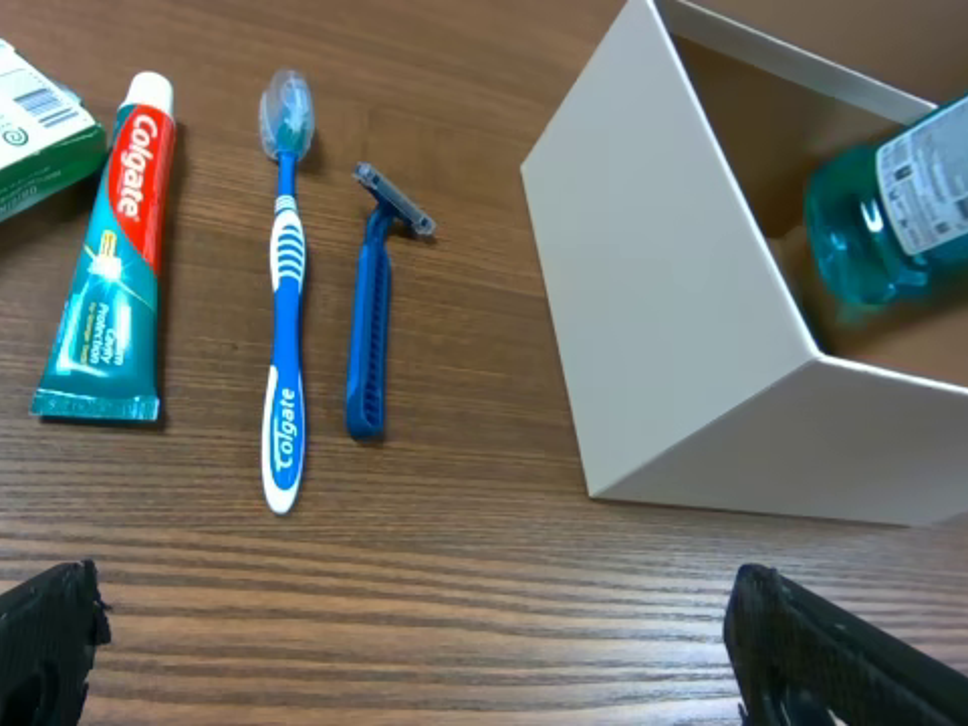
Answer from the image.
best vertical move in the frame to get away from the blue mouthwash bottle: down
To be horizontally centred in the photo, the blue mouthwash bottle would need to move left.
